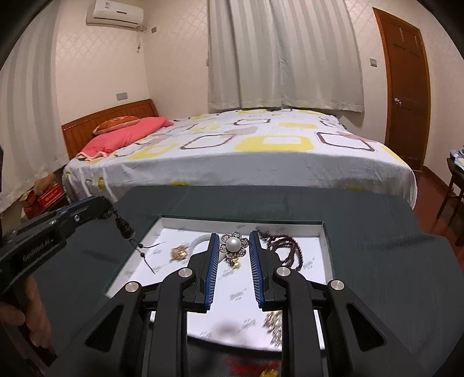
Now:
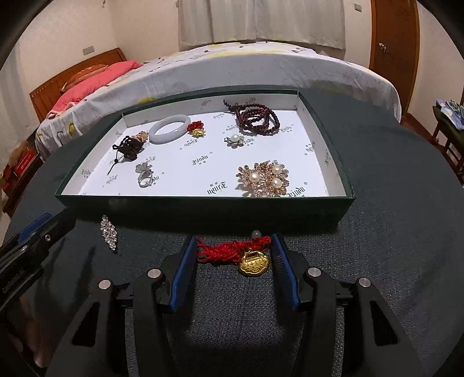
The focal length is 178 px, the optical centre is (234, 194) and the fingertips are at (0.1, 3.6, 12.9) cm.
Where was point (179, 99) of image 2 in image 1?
[217, 219]
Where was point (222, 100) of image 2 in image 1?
[255, 227]
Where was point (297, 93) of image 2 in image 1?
[322, 224]
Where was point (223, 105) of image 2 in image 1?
[256, 231]
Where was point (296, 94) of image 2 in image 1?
[321, 224]
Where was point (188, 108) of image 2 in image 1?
[224, 228]
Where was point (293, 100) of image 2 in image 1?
[317, 229]
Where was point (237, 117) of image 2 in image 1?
[268, 246]
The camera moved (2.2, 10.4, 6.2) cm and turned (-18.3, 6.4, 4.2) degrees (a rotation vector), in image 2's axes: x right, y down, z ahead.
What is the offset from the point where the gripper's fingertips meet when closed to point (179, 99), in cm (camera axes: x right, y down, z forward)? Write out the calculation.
Same point in image 1: (217, 219)
Lens distortion: too large to triangulate
Depth ≈ 25.9 cm
Right of the camera ≈ -9.2 cm
Down from the camera ≈ -16.0 cm
From the fingertips = (right, down, depth) - fingertips = (-9.2, -16.0, 25.9) - (0.1, 3.6, 12.9) = (-9.3, -19.6, 13.0) cm
Between the fingers? no
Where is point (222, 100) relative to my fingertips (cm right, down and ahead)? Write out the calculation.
Same point in image 1: (255, 227)
Lens distortion: too large to triangulate
Depth ≈ 25.5 cm
Right of the camera ≈ -1.9 cm
Down from the camera ≈ -15.0 cm
From the fingertips = (right, down, depth) - fingertips = (-1.9, -15.0, 25.5) - (0.1, 3.6, 12.9) = (-2.0, -18.6, 12.6) cm
Between the fingers? no
